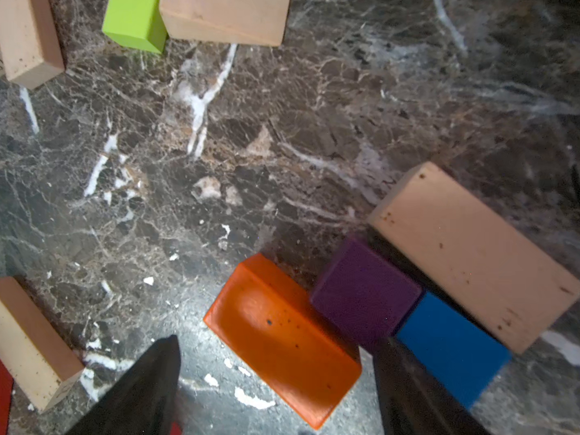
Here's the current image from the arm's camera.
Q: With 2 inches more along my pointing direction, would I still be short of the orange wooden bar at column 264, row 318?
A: no
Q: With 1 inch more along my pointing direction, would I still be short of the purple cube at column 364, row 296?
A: no
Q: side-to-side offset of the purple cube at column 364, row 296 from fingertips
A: 1.3 inches to the right
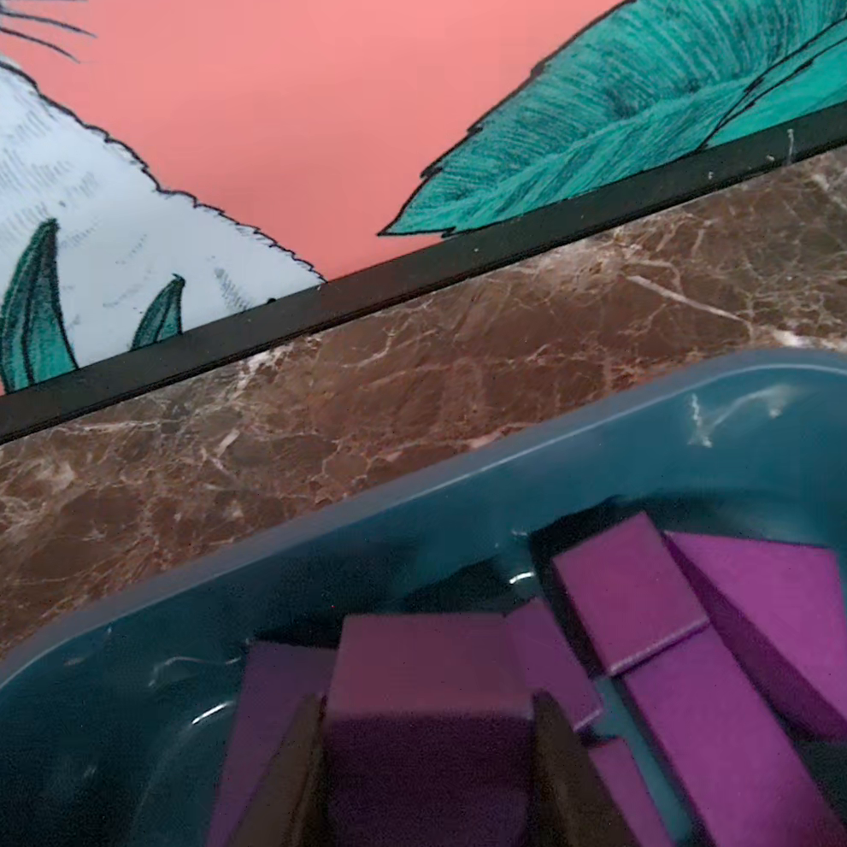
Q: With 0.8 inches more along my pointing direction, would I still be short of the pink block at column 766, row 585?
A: yes
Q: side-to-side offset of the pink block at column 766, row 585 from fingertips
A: 3.3 inches to the right
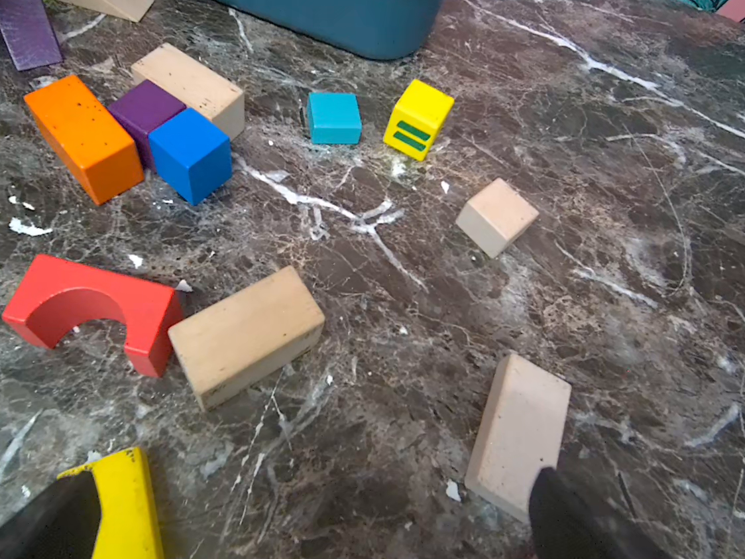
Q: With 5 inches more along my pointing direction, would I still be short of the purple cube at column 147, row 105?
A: yes
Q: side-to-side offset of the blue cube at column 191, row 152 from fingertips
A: 2.4 inches to the left
